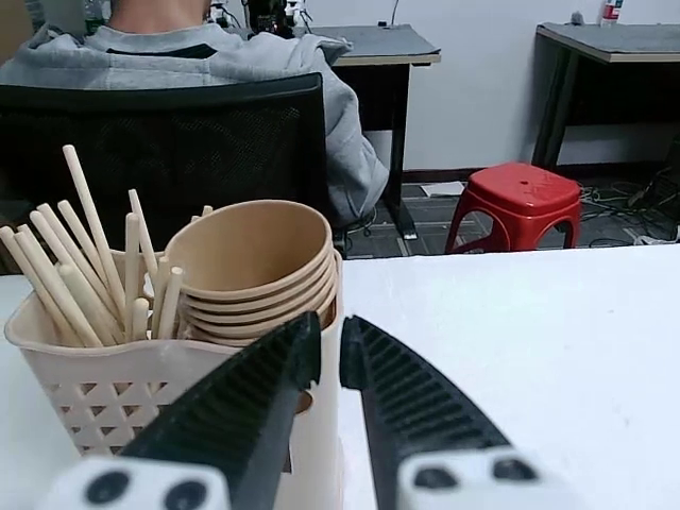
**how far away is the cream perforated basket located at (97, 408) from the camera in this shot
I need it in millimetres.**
The cream perforated basket located at (97, 408) sits about 220 millimetres away.

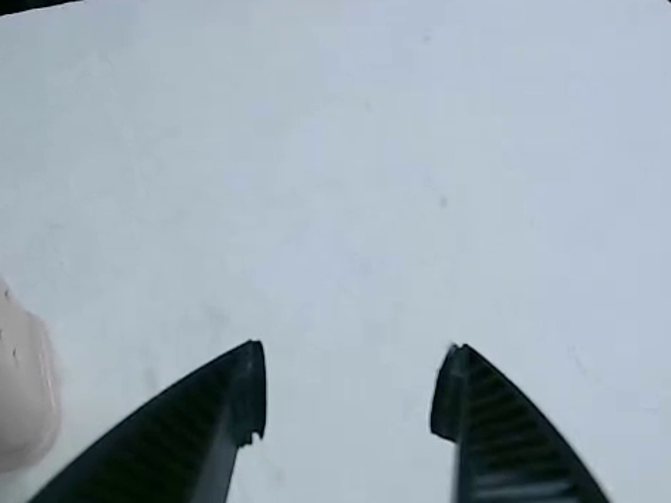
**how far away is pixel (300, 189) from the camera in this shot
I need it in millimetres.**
Pixel (300, 189) sits about 343 millimetres away.

